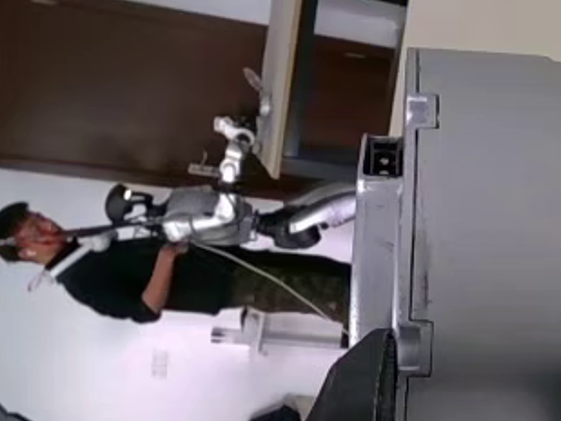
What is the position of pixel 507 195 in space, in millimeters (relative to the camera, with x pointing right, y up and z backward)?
(29, 2, -88)

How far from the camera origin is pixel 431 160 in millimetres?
92

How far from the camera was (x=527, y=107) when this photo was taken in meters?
0.10

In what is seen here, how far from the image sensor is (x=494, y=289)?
0.277 feet

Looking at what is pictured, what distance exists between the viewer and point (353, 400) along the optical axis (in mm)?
76

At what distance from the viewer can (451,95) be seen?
9.9 centimetres

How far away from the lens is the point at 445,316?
85mm

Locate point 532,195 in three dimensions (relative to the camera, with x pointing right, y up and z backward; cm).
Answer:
(3.2, 0.2, -8.7)

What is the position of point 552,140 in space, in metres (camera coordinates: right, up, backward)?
(0.036, 0.009, -0.092)

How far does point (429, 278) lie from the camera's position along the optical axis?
0.283 feet

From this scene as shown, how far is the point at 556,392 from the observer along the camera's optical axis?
0.09m

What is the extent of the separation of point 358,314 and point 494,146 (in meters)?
0.03

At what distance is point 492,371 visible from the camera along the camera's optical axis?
8.5 cm
